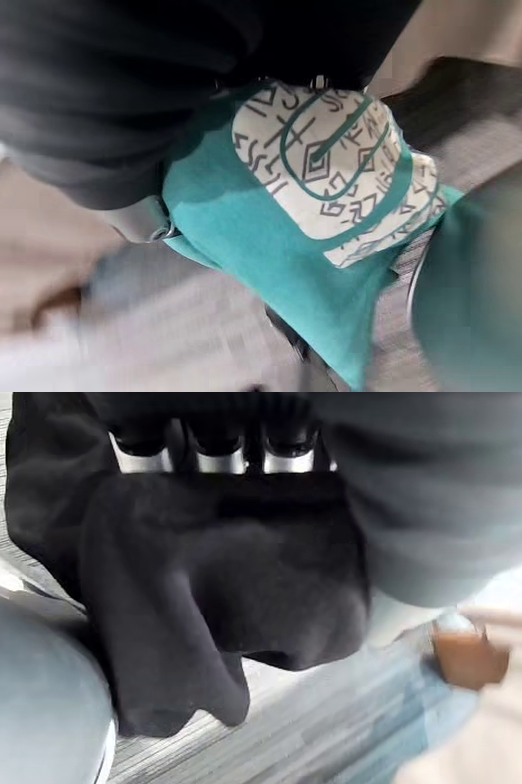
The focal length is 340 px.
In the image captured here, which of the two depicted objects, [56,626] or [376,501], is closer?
[376,501]

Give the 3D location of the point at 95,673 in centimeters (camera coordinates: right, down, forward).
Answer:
(-4.8, 2.5, 9.3)

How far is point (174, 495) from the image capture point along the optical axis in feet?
0.28

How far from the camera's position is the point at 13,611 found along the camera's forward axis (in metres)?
0.08

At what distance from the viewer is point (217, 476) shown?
0.09 meters

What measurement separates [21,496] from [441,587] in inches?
6.45

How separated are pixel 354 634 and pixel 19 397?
0.18 m

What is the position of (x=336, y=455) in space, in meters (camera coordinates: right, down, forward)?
(0.014, -0.025, 0.066)

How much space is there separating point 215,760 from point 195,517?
843 mm

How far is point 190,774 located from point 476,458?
879 mm

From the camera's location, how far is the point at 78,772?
8.8 cm

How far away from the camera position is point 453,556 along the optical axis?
75mm

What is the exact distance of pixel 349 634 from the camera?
0.09 metres

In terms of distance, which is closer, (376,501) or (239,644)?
(376,501)

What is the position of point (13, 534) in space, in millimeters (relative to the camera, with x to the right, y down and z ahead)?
(-108, -23, 141)

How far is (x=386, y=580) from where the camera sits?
0.09m

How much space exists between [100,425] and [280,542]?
106mm

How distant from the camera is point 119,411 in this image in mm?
78

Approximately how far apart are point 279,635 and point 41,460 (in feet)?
0.44

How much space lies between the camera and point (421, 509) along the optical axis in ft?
0.22
